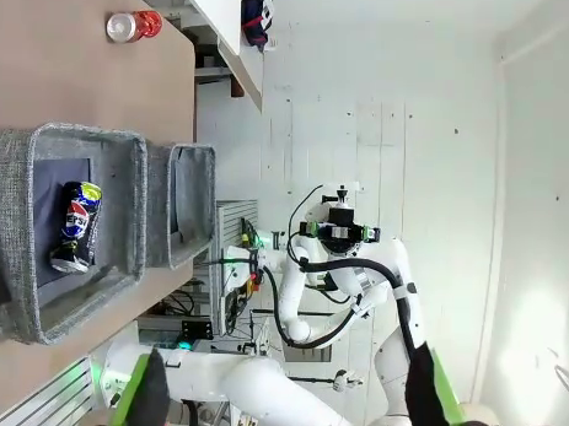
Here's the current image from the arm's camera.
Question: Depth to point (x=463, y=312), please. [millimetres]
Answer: 3409

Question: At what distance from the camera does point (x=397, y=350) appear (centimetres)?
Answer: 92.2

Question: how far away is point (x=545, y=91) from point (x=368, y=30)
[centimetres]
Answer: 150.3

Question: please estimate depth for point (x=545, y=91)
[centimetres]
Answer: 245.3

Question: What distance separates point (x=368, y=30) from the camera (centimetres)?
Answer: 336.0

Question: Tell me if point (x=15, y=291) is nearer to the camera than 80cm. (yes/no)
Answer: Yes

